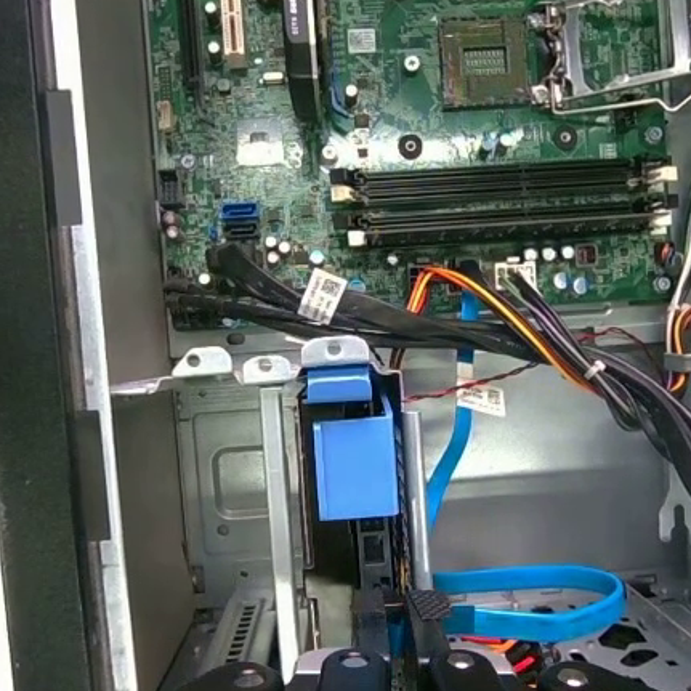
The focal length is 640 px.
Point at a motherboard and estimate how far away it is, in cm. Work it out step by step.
Location: (367, 133)
Endpoints: (156, 143), (666, 143)
Size in pixels = 666 - 156 = 510 px
Real size ≈ 24.6 cm
Depth = focal length × real size / size in pixels = 640 × 24.6 / 510 = 30.9 cm
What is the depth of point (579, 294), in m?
0.30
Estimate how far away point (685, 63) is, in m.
0.28
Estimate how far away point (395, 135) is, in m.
0.30
